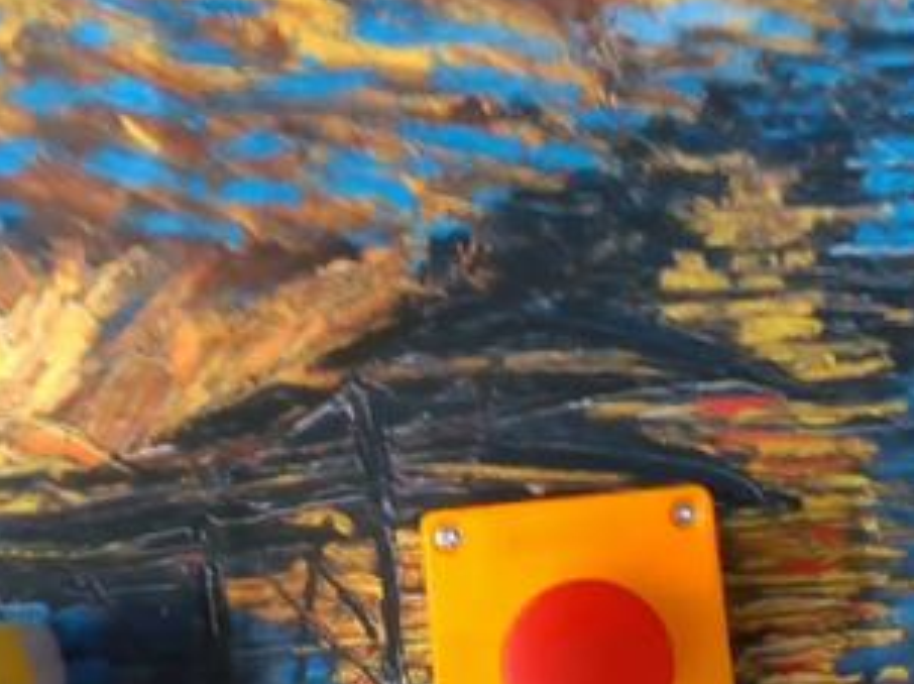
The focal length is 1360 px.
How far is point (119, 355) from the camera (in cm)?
39.7
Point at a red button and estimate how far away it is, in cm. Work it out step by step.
Pixel: (588, 646)
Edge pixels: (503, 667), (673, 667)
Apparent span = 673 - 503 = 170 px
Physical span ≈ 3.8 cm
Distance = focal length · physical span / apparent span = 1360 · 3.8 / 170 = 30.4 cm
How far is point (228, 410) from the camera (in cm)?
39.6
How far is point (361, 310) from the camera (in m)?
0.40
